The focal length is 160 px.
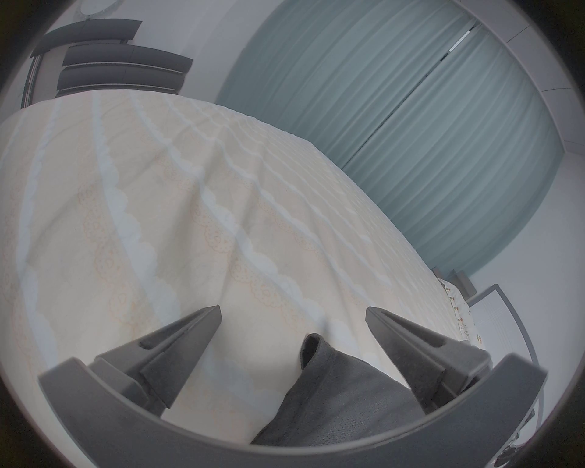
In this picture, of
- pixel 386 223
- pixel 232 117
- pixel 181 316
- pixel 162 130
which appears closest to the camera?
pixel 181 316

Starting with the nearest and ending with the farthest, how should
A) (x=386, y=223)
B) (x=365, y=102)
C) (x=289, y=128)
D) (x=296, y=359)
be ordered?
(x=296, y=359), (x=386, y=223), (x=365, y=102), (x=289, y=128)

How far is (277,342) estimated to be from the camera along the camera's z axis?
0.090 metres

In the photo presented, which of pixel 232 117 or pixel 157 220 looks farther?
pixel 232 117

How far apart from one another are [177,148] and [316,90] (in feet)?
4.785

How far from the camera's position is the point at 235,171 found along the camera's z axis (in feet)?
0.621

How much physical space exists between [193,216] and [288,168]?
24.5 cm

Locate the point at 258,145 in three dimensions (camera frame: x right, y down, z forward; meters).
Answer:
(-0.070, -0.191, 0.308)

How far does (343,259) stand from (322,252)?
4.2cm

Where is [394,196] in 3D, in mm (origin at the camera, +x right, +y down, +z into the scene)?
(843, -308, 1135)

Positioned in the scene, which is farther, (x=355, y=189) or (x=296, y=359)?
(x=355, y=189)

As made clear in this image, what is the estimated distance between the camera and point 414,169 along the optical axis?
0.989m

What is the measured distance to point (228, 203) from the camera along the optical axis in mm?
144

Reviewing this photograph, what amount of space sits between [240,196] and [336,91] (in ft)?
4.760

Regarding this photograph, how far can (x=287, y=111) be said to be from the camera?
3.948ft

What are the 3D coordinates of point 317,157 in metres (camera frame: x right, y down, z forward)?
(0.118, -0.349, 0.667)

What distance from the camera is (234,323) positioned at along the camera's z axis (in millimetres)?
83

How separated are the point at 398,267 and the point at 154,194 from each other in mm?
470

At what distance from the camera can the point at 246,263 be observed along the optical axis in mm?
116

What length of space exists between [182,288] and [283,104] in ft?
5.383

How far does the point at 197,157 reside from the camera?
159mm

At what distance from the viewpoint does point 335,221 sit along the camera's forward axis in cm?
27.4

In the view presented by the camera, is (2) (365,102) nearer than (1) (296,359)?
No
